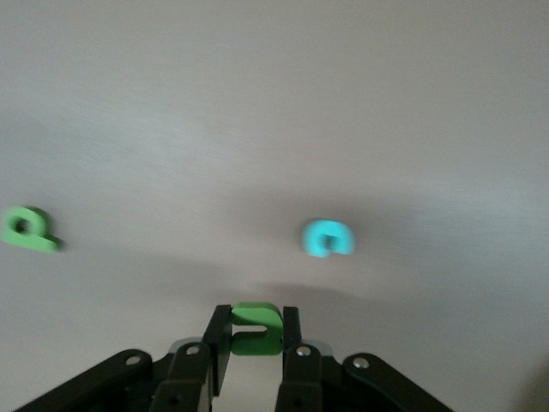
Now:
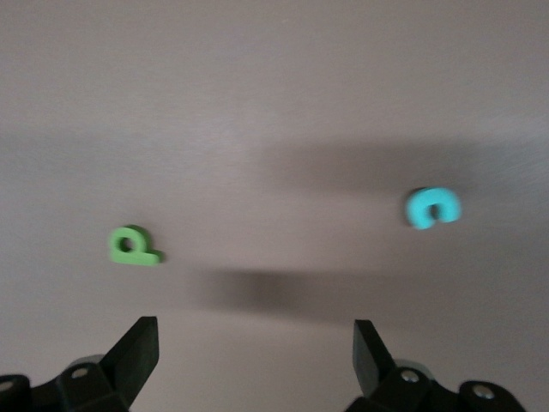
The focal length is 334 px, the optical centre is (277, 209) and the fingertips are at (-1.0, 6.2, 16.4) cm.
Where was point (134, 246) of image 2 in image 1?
[31, 229]
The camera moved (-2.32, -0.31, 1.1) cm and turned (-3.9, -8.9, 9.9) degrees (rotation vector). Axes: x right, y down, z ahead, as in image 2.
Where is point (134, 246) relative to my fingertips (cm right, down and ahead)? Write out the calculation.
Same point in image 1: (31, 229)
Lens distortion: small, but the point shifts too little to triangulate reliably
Depth ~ 21.8 cm
Right of the camera = (x - centre x) * depth / focal length = (134 - 277) * 21.8 / 334 = -9.3 cm
Down from the camera = (y - centre y) * depth / focal length = (246 - 209) * 21.8 / 334 = 2.4 cm
Offset = (right, down, depth) - fingertips = (-9.3, 2.4, 21.8) - (-1.0, 6.2, 16.4) = (-8.3, -3.8, 5.4) cm
Between the fingers? no
